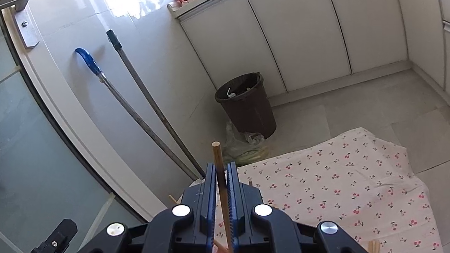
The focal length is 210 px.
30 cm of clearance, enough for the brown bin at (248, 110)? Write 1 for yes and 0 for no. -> 1
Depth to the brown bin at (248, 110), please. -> 98.4 cm
